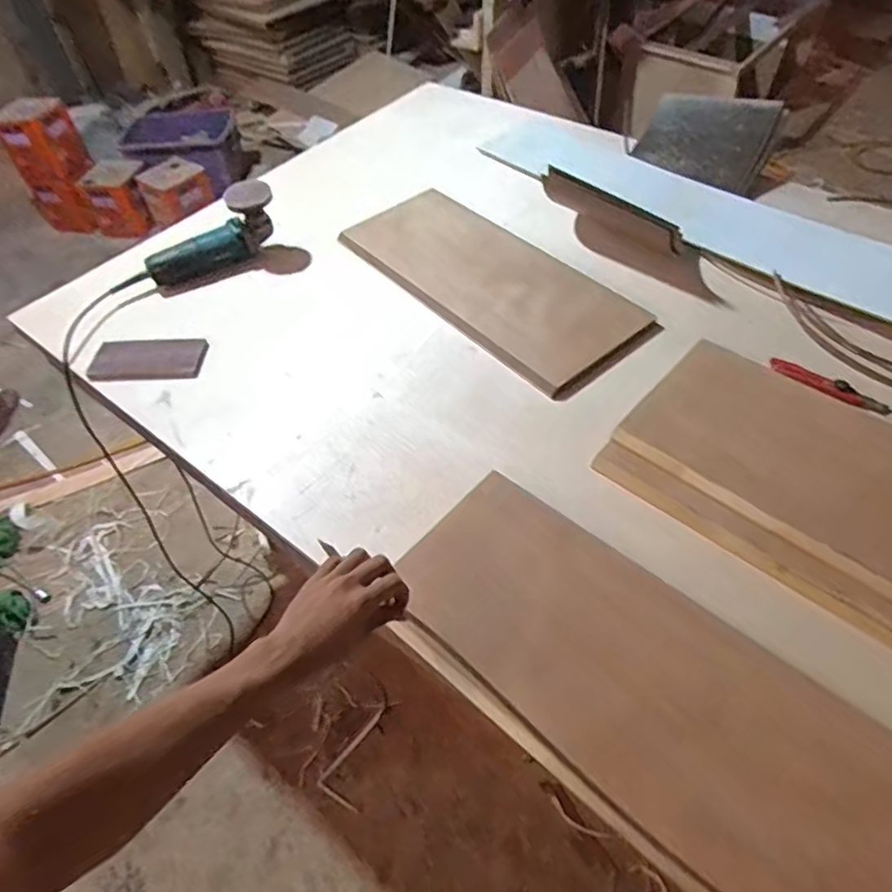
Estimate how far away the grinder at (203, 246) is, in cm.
118.0
